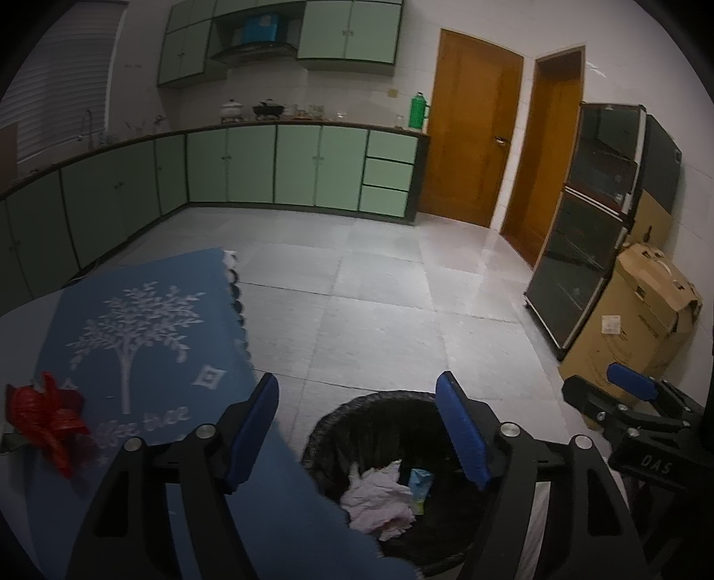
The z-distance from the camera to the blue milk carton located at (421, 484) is 50 cm.
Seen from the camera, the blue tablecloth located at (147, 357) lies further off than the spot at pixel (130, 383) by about 3 cm.
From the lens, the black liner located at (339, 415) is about 43 cm away.
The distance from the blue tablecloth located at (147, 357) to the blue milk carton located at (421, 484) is 57 cm.
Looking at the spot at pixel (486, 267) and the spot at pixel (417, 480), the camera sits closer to the spot at pixel (417, 480).
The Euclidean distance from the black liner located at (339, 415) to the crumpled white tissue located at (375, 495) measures 21 cm.
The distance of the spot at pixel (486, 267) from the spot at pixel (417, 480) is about 155 cm.
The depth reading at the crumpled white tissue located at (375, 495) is 45 cm.
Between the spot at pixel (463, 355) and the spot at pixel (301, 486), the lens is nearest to the spot at pixel (301, 486).
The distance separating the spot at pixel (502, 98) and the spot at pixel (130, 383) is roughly 308 cm.
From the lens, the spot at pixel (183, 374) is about 21 cm away.
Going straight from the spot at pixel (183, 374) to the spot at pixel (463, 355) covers 99 cm.
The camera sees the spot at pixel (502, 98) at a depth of 180 cm.
